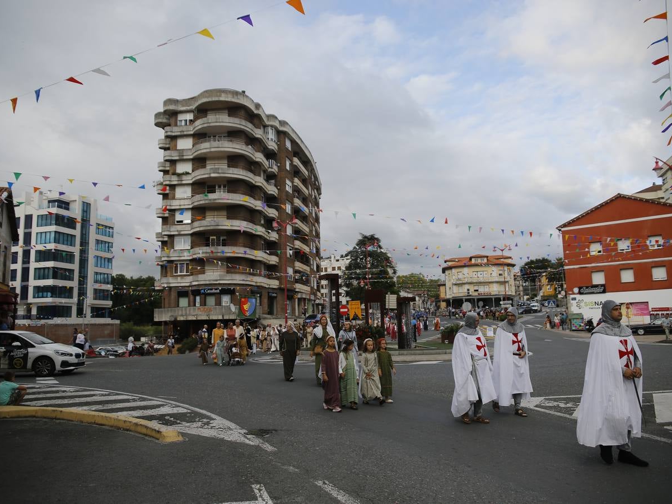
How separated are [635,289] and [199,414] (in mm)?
44422

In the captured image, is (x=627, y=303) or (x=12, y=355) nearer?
(x=12, y=355)

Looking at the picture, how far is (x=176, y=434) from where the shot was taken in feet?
23.6

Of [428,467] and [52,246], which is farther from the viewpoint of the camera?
[52,246]

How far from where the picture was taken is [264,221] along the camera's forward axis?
5321cm

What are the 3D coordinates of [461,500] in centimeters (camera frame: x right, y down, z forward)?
(117, 232, 464)

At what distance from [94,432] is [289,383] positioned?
678 cm

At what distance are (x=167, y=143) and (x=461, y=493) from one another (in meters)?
50.7

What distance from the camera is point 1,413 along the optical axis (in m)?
9.00

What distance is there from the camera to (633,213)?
43702mm

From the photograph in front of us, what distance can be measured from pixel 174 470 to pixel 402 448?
2.87 meters

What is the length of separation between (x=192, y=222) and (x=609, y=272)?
38.7m

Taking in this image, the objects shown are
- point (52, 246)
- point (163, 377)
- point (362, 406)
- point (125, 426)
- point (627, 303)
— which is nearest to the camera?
point (125, 426)

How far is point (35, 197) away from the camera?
2730 inches

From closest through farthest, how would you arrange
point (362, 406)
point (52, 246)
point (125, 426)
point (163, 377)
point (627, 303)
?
1. point (125, 426)
2. point (362, 406)
3. point (163, 377)
4. point (627, 303)
5. point (52, 246)

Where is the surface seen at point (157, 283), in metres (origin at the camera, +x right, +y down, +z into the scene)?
(-17.74, 3.13, 49.49)

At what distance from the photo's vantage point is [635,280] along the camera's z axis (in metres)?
43.3

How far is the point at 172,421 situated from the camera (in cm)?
857

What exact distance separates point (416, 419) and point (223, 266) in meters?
40.2

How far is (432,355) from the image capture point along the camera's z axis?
22.9m

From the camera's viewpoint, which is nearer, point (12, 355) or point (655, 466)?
point (655, 466)

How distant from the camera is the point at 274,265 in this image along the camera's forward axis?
178 feet

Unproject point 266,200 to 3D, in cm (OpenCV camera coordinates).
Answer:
(-746, -548, 5330)
